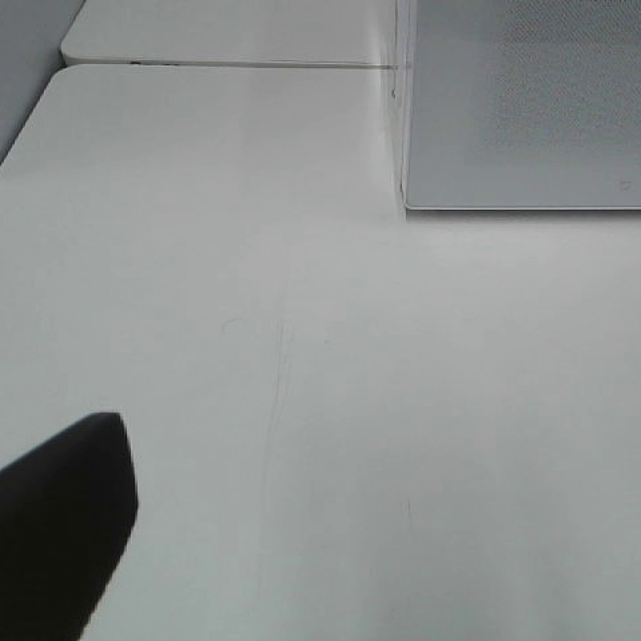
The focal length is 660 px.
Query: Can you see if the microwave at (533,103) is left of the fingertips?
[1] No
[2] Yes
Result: 1
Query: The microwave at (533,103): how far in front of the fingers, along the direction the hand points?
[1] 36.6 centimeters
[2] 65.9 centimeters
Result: 1
